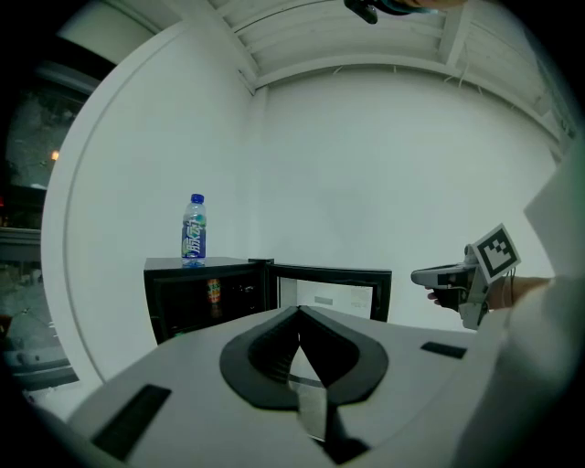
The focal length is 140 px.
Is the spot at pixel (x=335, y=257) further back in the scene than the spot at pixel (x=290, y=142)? no
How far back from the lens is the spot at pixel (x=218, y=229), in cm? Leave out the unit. 79.6
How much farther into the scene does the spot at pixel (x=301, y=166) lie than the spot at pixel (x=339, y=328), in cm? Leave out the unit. 79.3
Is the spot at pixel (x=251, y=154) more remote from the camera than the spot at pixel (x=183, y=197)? yes
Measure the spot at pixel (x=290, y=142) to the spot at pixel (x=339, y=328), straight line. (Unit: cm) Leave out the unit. 112.0
